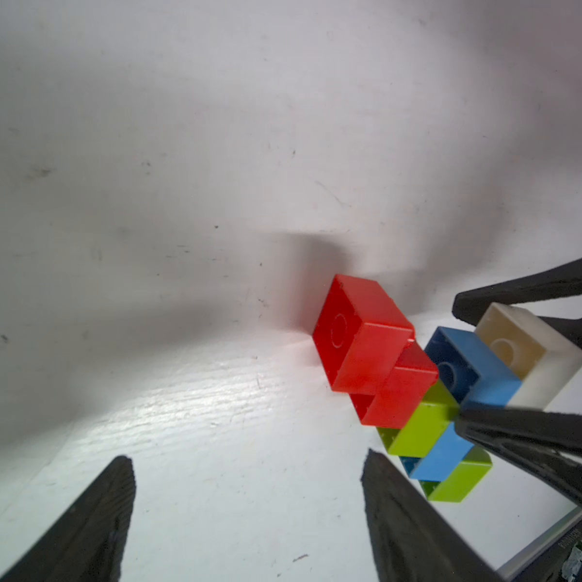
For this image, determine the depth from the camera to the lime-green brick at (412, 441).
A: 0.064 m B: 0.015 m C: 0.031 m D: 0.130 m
D
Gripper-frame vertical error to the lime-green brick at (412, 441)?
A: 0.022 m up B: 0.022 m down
B
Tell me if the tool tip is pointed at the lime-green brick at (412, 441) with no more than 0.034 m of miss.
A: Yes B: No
B
